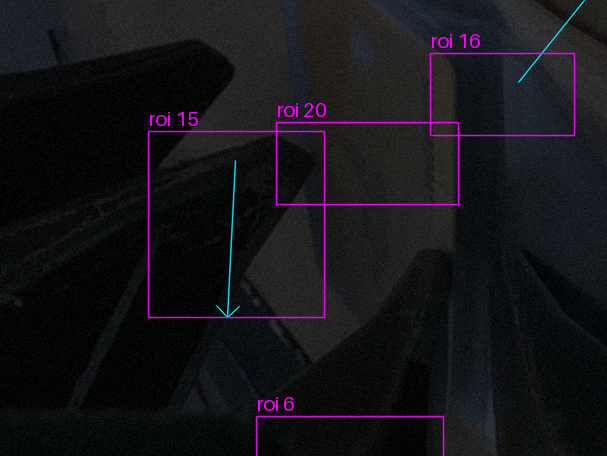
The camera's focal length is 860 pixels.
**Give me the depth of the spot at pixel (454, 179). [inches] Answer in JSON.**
{"result_in": 5.4}

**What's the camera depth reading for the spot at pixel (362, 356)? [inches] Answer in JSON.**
{"result_in": 3.8}

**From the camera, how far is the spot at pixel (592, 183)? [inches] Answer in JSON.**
{"result_in": 4.5}

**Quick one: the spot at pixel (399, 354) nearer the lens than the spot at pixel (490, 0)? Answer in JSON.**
{"result": true}

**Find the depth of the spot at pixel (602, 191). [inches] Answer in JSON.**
{"result_in": 4.5}

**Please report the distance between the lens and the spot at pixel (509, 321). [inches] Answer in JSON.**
{"result_in": 4.1}

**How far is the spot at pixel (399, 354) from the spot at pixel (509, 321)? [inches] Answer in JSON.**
{"result_in": 0.7}

